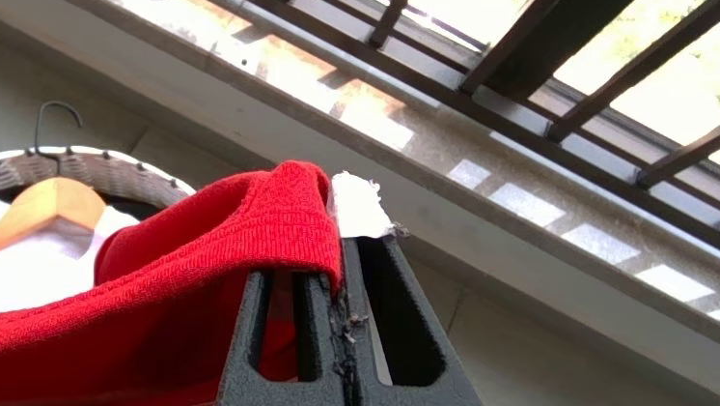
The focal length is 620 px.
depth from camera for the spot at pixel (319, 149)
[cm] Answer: 90.4 centimetres.
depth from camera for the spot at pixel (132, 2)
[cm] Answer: 77.4 centimetres.
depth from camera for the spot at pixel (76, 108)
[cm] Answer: 95.0 centimetres.
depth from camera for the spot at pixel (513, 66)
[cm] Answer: 78.4 centimetres.
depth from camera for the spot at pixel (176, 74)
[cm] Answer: 86.4 centimetres.
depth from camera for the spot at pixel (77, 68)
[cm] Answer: 92.7 centimetres.
